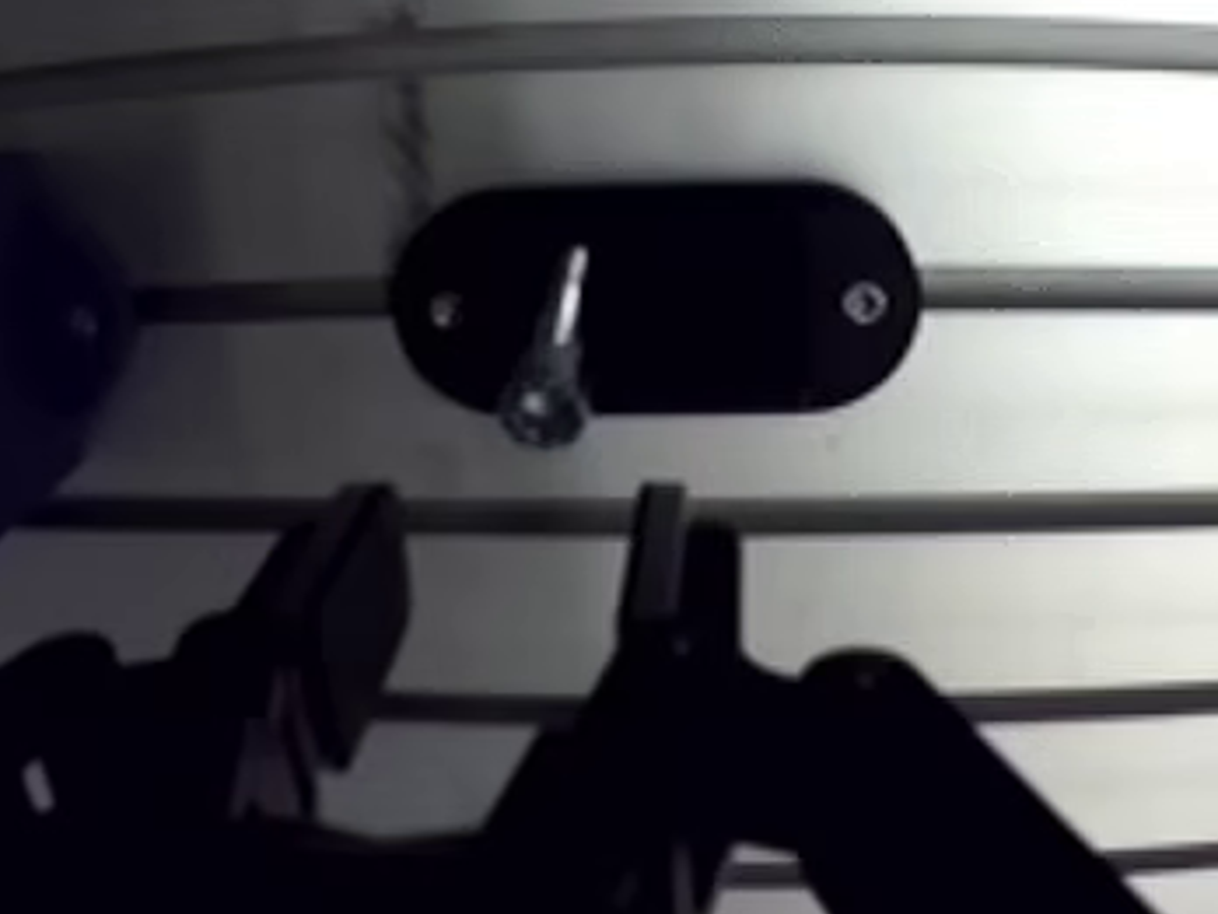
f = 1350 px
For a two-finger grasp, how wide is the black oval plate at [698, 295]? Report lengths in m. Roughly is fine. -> 0.04m
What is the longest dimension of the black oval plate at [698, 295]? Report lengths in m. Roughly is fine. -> 0.10m
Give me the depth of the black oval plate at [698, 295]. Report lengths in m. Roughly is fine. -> 0.25m
